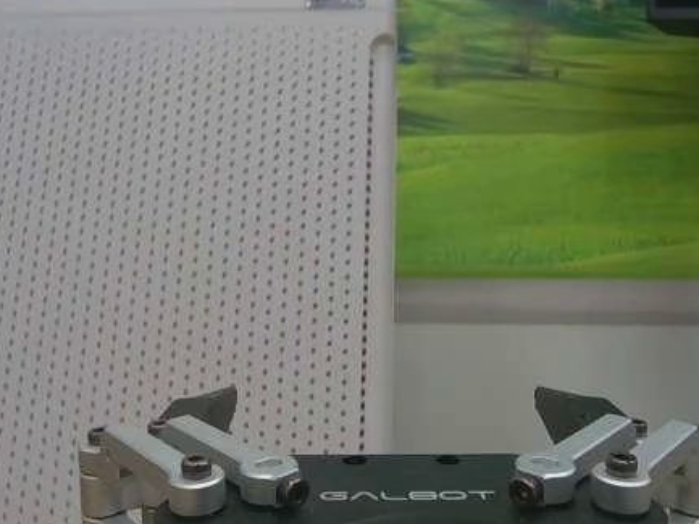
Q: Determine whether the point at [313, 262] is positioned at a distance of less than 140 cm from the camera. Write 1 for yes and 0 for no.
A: 1
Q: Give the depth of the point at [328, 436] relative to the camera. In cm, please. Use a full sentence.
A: The point at [328, 436] appears at a camera distance of 66.4 cm.
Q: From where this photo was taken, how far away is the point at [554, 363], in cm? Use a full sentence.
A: From the lens, the point at [554, 363] is about 116.0 cm away.
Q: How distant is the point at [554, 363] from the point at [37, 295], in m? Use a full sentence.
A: The segment joining the point at [37, 295] and the point at [554, 363] has a length of 0.861 m.
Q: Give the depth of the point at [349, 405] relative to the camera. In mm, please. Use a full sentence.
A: Measured from the camera, the point at [349, 405] is 668 mm away.
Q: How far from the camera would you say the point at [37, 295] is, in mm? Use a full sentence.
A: The camera sees the point at [37, 295] at a depth of 716 mm.
